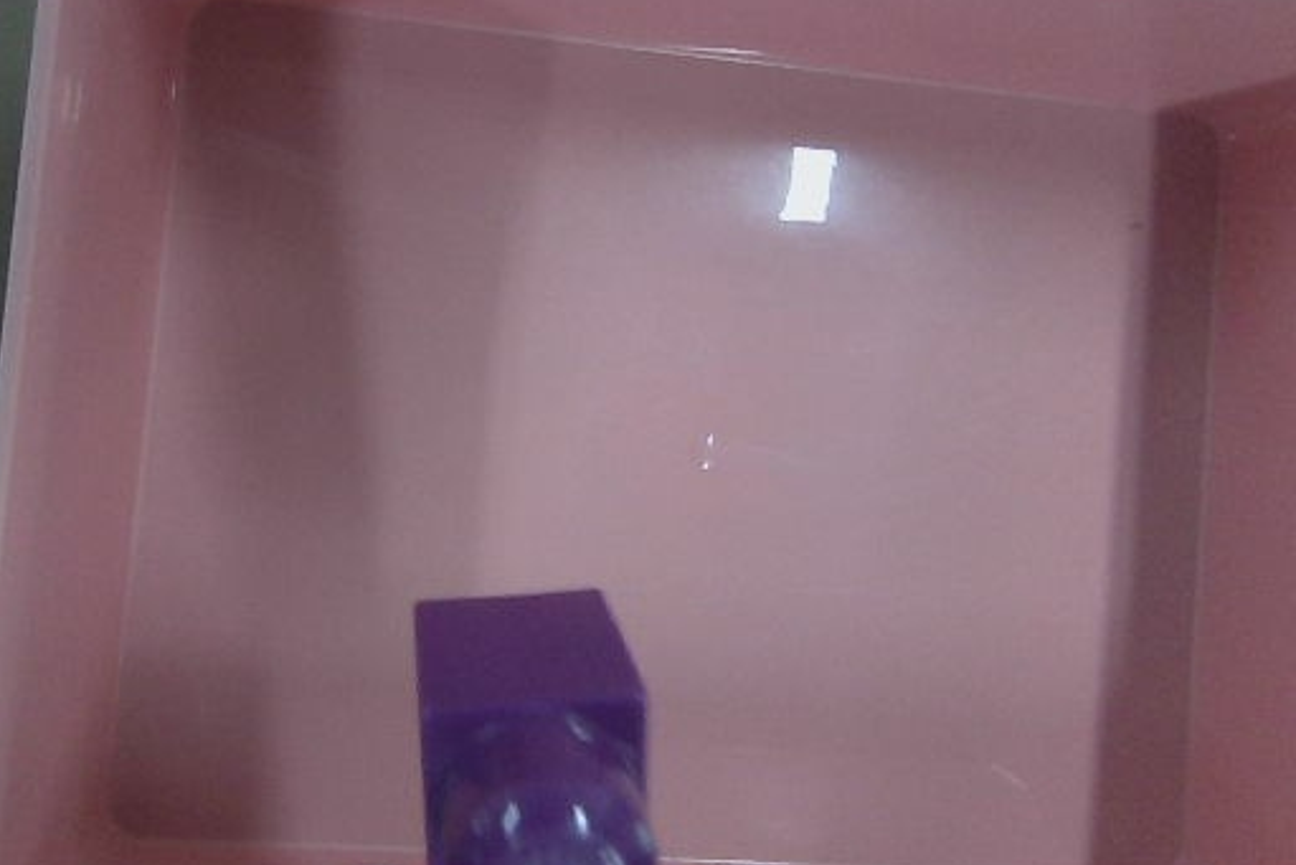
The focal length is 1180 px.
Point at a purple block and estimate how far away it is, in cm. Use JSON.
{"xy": [531, 698], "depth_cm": 16.5}
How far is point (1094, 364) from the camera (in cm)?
34.2
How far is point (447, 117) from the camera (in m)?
0.323
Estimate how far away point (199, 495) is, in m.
0.309
